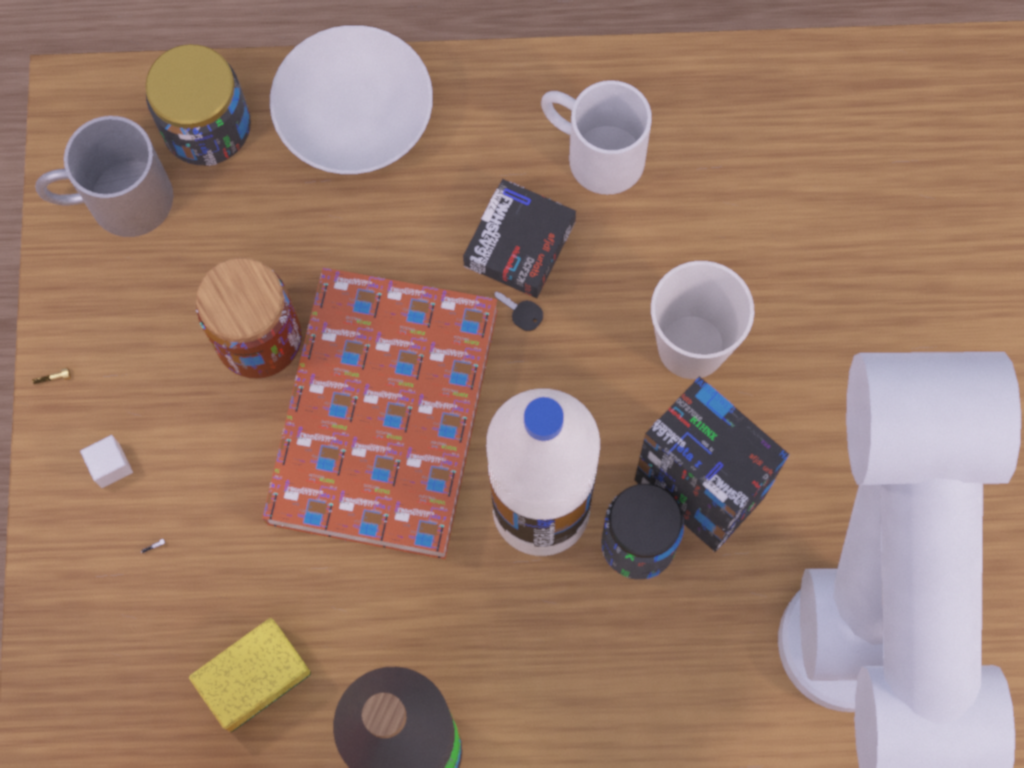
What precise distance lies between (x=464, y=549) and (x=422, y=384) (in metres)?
0.154

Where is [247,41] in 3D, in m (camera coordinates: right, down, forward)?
(-0.392, -0.508, 2.632)

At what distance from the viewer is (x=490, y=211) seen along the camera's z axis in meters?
1.655

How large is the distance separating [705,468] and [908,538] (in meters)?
0.237

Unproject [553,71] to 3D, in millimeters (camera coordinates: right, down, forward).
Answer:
(40, -304, 1728)

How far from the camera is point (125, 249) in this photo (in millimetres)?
1680

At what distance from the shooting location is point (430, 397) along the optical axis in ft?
5.262

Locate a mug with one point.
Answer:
[604,128]

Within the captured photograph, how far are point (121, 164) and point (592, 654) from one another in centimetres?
64.6

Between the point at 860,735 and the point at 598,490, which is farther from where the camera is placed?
the point at 598,490

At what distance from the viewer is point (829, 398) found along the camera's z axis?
1.631m

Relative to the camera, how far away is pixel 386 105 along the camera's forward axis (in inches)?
67.52

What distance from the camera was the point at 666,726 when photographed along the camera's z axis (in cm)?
154.9

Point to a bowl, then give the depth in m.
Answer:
(351, 99), 1.717 m

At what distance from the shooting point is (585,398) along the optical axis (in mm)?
1634

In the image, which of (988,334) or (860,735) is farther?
(988,334)

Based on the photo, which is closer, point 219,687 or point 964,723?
point 964,723

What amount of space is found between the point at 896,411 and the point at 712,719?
1.515 ft

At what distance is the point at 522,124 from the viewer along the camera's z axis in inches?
67.42
